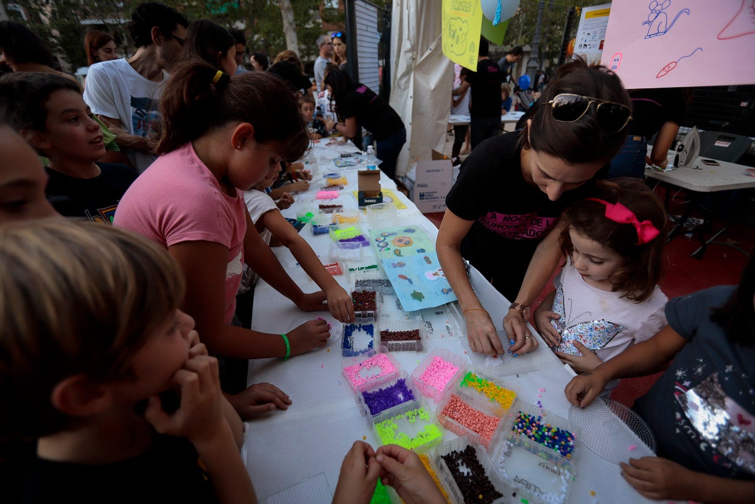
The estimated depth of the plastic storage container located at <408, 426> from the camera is 61.8 cm.
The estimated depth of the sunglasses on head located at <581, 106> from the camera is 63.7 cm.
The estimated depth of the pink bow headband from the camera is 69.8 cm.
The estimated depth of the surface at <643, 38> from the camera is 82.2 cm.
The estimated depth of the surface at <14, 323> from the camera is 31.4 cm.
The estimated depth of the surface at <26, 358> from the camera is 32.1 cm.
